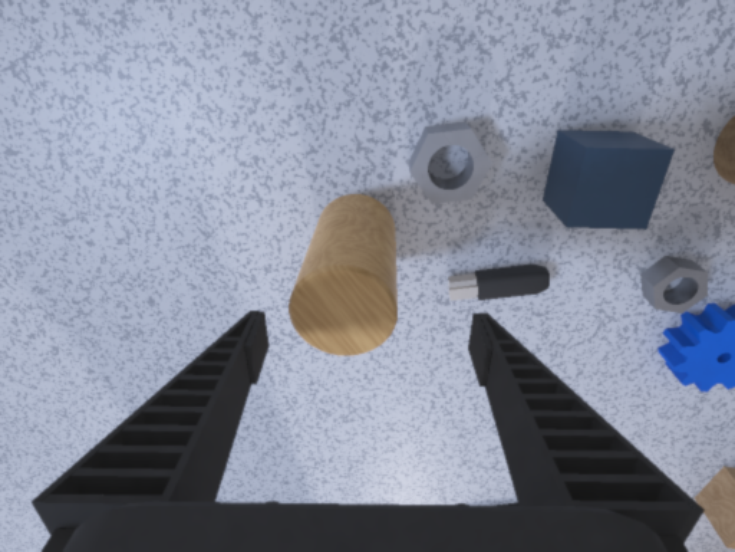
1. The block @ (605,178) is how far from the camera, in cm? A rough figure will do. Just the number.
18
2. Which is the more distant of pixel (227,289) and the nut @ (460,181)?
pixel (227,289)
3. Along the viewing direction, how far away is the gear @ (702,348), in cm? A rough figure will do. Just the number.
24
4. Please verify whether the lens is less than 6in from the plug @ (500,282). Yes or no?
no
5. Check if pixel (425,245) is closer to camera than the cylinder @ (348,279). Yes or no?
no
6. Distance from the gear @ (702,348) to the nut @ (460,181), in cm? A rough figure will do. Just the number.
17
